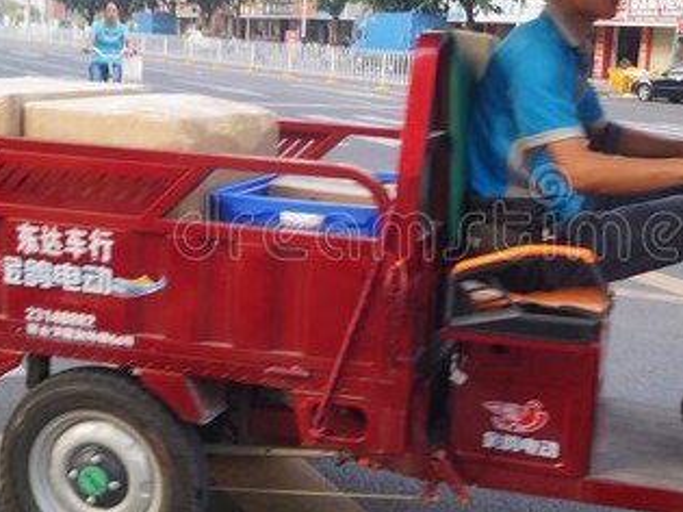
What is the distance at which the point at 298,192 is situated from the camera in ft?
11.8

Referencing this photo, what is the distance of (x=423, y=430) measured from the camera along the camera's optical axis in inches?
124

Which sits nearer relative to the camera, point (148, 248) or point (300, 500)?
point (148, 248)

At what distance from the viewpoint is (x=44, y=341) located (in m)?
3.34

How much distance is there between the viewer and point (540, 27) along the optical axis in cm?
317

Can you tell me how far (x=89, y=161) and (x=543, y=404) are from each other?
1481mm

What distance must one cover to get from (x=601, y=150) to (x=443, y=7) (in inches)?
1606

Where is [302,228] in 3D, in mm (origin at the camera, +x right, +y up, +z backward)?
(-108, 77, -3090)

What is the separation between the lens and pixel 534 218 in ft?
10.5

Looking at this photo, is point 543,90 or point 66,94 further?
point 66,94

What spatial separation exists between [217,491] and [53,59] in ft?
137

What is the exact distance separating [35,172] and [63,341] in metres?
0.51

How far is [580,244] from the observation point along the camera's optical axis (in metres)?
3.23

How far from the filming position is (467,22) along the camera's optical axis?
4466 cm

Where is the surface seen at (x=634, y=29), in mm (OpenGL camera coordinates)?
(11625, 9012, -42161)

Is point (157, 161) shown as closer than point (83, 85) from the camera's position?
Yes

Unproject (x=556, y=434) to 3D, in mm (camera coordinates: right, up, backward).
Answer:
(605, -504, -3047)

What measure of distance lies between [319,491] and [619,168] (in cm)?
166

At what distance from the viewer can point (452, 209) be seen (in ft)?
10.8

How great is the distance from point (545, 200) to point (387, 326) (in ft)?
2.09

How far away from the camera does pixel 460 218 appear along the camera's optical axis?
332 cm
